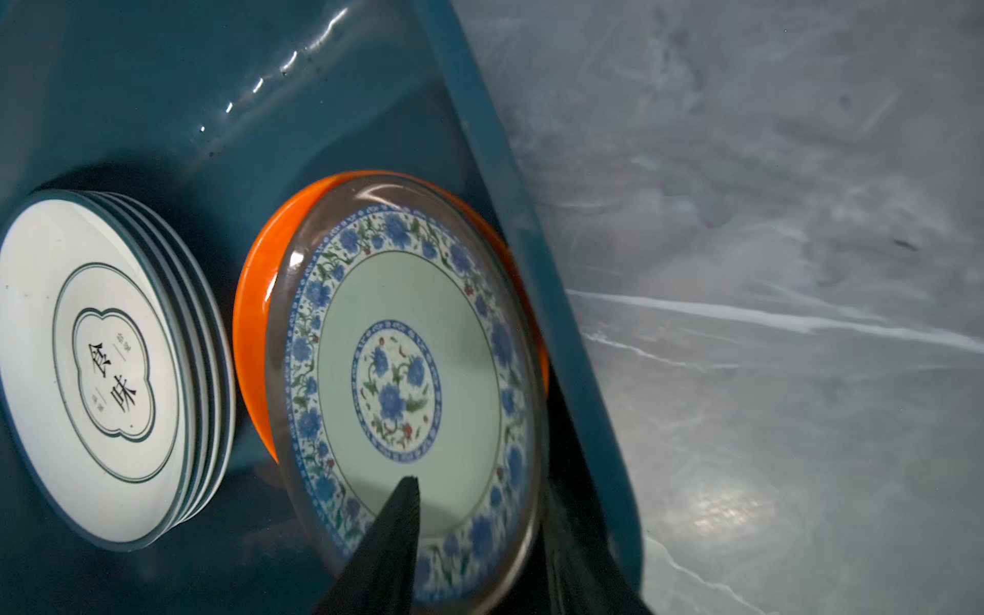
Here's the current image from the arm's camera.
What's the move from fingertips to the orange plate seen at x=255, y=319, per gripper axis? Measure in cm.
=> left: 10.4 centimeters, up: 0.6 centimeters, forward: 8.0 centimeters
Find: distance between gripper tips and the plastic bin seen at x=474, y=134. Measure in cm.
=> 8.6 centimeters
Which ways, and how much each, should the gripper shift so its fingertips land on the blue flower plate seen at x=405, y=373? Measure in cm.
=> left: 2.8 centimeters, up: 0.0 centimeters, forward: 4.9 centimeters
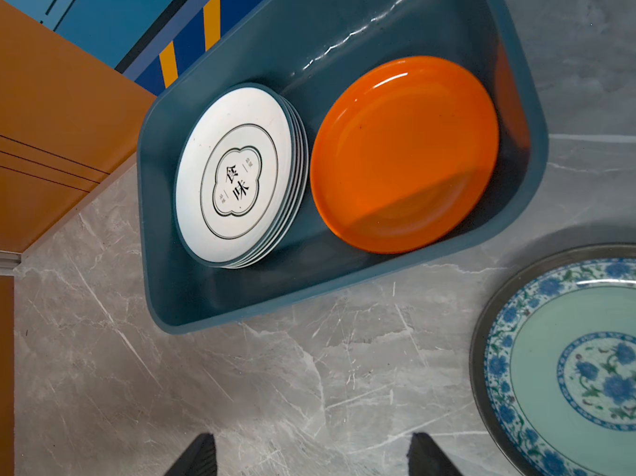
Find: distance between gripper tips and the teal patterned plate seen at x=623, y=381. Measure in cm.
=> 21.6 centimeters
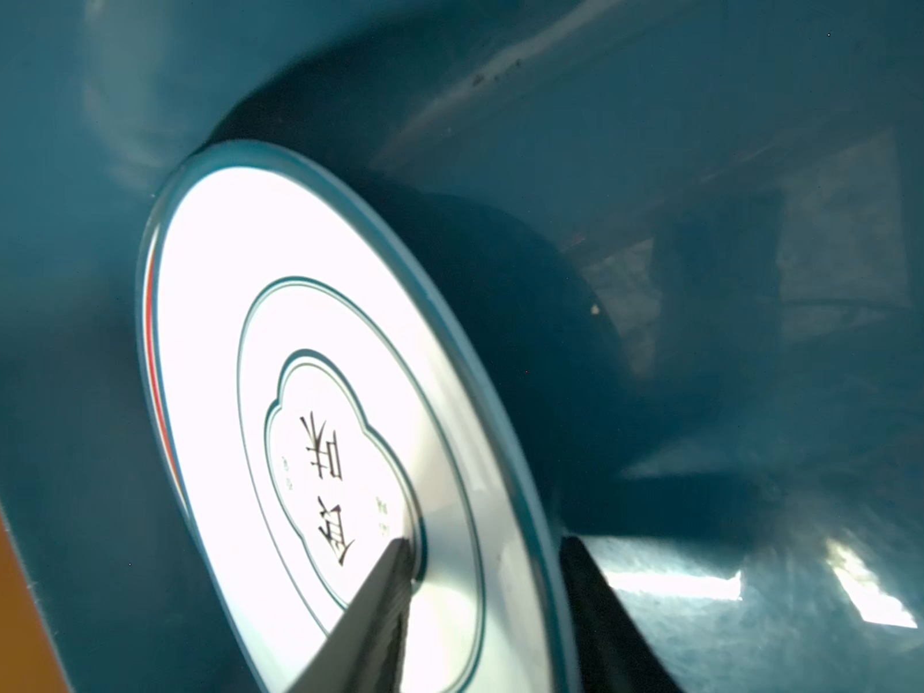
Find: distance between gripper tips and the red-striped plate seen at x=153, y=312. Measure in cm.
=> 16.2 centimeters
